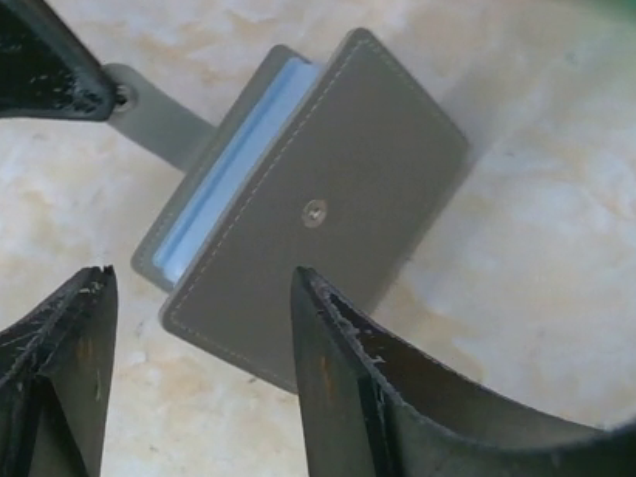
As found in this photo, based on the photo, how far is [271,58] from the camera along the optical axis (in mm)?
253

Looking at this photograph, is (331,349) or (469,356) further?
(469,356)

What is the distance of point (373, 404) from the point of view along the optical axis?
81 millimetres

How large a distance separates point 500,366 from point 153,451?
131mm

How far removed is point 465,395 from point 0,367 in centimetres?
5.9

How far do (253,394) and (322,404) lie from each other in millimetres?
149

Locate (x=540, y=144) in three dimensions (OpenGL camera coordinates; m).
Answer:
(0.076, 0.033, -0.245)

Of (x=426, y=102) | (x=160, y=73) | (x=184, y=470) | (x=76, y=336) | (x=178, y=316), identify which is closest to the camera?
(x=76, y=336)

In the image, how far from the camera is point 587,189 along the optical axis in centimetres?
23.7

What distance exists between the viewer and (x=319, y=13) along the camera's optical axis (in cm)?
28.2

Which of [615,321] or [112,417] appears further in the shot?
[112,417]

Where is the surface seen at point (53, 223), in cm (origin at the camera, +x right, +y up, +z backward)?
(-12.3, 0.7, -29.7)

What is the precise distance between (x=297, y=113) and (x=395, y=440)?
0.14m

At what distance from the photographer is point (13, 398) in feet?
0.25

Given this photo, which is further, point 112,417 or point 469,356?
point 112,417

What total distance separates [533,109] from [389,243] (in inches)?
2.80

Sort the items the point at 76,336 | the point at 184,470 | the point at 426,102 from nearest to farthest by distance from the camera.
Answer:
1. the point at 76,336
2. the point at 426,102
3. the point at 184,470

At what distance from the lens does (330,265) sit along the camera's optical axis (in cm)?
22.4

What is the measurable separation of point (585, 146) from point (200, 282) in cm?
14.0

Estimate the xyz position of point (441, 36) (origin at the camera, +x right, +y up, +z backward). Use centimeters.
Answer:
(4.7, 7.9, -26.5)

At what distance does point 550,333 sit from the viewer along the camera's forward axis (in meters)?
0.23

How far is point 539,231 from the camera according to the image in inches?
9.38

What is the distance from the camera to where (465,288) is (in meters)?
0.24
